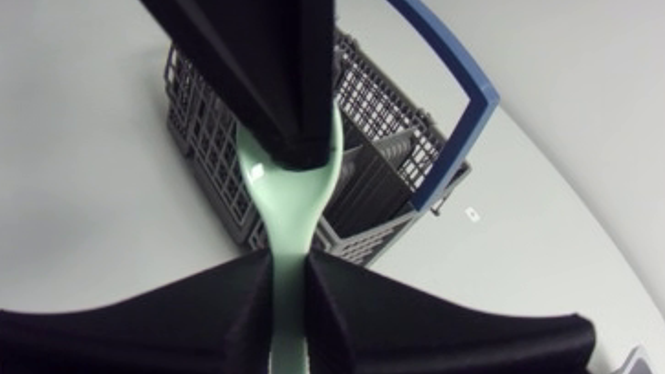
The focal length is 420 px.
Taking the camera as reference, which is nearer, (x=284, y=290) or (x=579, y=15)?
(x=284, y=290)

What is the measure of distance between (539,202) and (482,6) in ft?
1.148

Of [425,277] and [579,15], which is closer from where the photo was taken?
[425,277]

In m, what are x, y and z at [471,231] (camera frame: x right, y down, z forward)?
(0.157, 0.052, 0.452)

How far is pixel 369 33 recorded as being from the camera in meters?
0.645

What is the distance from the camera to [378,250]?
289 millimetres

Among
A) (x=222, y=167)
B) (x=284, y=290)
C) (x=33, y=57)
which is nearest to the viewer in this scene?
(x=284, y=290)

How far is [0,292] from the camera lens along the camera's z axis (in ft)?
0.733

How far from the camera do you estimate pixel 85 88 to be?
360mm

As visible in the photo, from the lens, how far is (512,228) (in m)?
0.487

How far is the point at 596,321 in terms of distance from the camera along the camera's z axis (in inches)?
17.53

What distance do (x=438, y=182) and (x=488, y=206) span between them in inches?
11.31

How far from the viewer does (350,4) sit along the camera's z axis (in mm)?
693

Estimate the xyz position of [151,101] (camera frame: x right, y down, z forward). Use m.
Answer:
(-0.183, -0.084, 0.386)

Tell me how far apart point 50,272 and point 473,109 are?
302 mm

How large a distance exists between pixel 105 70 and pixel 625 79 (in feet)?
2.312

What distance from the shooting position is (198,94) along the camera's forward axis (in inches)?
11.56

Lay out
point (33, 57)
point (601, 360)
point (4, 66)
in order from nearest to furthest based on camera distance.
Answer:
1. point (4, 66)
2. point (33, 57)
3. point (601, 360)

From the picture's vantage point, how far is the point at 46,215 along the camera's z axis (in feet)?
0.897

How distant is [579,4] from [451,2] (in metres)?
0.247

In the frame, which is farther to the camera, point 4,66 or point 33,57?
point 33,57

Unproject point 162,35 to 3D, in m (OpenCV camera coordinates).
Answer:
(-0.205, -0.182, 0.451)

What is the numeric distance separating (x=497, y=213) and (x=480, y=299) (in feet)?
0.443
